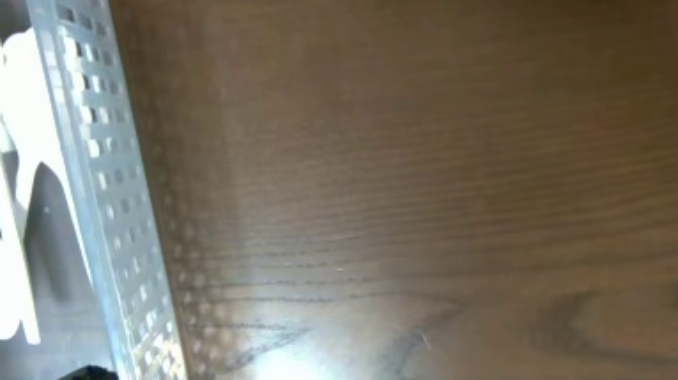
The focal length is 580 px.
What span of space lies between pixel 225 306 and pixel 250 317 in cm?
1.4

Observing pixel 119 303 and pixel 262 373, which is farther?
pixel 262 373

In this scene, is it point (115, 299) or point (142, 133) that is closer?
point (115, 299)

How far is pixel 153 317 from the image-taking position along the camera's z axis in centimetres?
27.6

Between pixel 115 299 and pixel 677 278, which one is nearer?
pixel 115 299

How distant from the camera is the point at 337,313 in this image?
31.5cm

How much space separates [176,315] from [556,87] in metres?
0.24

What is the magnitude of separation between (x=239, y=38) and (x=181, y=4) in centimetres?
3.2

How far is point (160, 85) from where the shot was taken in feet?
0.98

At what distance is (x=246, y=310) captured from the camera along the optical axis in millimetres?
315

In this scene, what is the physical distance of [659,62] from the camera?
29.6cm

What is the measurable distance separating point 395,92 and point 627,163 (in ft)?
0.44

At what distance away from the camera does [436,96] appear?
30.0 cm

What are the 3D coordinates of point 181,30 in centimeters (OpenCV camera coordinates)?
(-7.8, -7.9, 29.7)

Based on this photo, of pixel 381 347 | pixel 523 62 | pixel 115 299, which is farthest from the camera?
pixel 381 347

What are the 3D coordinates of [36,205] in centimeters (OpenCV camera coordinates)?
(-15.3, 0.8, 30.3)

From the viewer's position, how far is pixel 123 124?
11.16 inches

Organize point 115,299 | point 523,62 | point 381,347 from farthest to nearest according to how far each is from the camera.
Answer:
point 381,347 → point 523,62 → point 115,299

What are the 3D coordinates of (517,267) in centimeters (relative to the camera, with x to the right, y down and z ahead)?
(9.9, 4.3, 31.1)

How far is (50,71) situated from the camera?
0.21 metres

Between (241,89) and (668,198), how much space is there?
23.9 cm

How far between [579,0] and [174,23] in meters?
0.21

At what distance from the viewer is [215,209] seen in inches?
12.13
